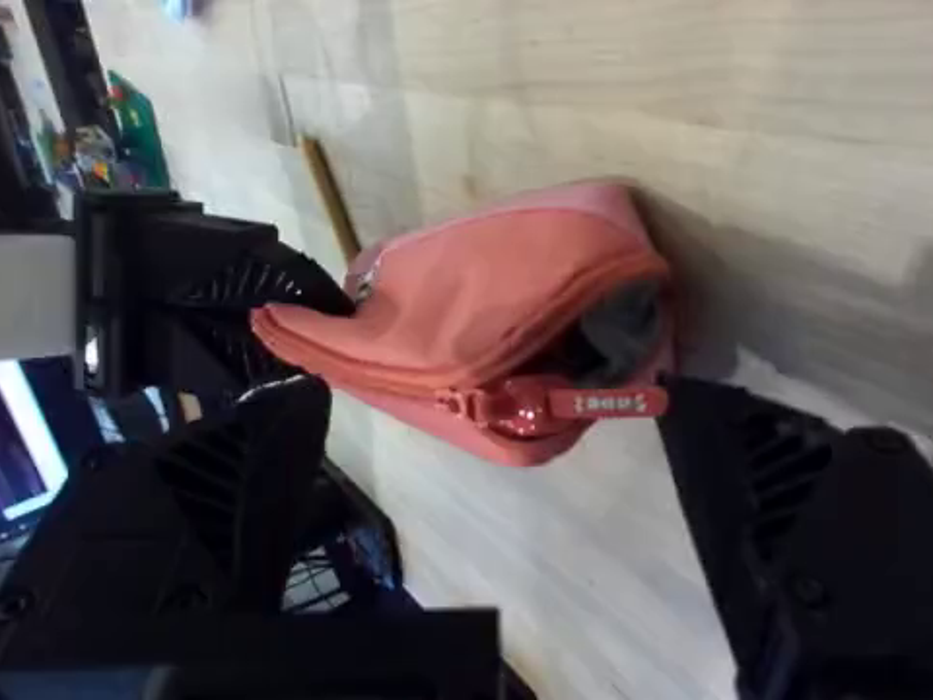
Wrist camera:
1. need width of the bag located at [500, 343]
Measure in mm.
~127 mm
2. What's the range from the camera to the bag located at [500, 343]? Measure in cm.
~21.3 cm
